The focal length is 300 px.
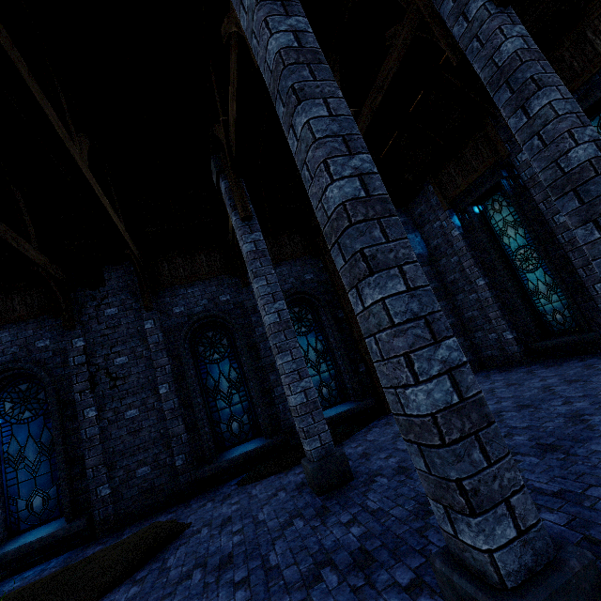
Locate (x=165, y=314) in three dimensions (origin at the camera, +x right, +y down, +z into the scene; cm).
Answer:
(-412, 42, 918)

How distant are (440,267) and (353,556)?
1066 cm

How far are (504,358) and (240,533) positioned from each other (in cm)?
974

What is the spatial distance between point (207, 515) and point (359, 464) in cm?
334

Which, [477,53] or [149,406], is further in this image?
[149,406]

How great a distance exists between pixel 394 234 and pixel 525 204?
8.76m

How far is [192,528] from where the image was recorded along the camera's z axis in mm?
5828

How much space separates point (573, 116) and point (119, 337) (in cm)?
1036

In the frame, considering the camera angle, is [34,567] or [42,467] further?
[42,467]

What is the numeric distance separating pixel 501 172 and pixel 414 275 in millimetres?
9030

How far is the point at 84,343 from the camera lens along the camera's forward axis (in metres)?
8.41

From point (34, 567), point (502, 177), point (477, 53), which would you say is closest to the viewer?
point (477, 53)

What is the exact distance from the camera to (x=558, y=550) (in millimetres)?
1880

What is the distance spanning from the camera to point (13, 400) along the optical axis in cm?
802

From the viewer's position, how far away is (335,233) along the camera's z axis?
8.10 ft

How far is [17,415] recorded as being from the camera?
26.0 feet

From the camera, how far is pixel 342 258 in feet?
8.13

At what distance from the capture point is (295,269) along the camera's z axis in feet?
34.9

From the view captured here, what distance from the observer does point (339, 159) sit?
243cm

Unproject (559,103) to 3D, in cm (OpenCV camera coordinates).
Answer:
(296, -225, 344)

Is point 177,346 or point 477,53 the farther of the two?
point 177,346

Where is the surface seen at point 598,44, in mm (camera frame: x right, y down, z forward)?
(6224, -5342, 6273)

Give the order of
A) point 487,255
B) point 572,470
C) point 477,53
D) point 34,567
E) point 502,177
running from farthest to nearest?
point 487,255, point 502,177, point 34,567, point 477,53, point 572,470
